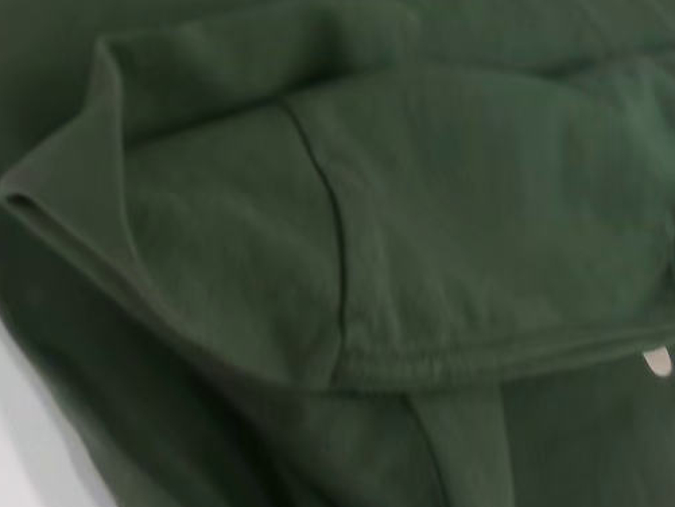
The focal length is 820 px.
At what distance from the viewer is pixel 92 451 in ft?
0.640

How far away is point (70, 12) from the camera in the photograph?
23.1 cm

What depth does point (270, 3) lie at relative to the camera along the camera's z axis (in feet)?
0.878

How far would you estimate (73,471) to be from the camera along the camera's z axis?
0.616ft

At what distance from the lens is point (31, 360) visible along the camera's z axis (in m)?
0.191

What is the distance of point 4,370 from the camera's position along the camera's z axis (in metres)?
0.189
